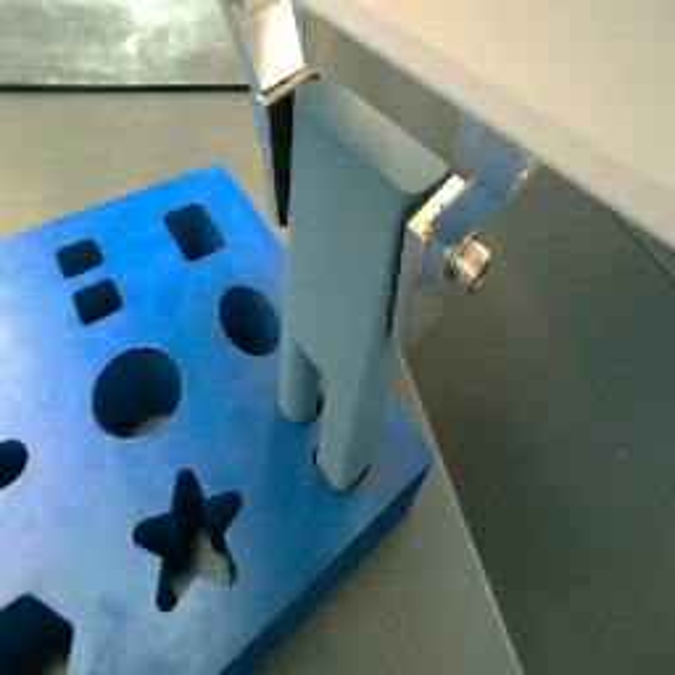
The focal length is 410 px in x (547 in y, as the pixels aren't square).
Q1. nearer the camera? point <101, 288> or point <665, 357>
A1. It looks like point <665, 357> is nearer.

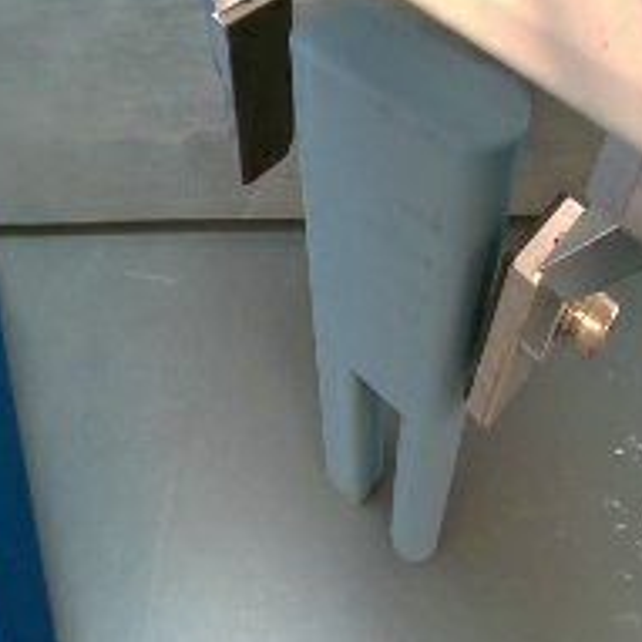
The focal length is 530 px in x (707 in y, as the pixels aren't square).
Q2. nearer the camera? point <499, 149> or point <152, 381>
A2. It looks like point <499, 149> is nearer.

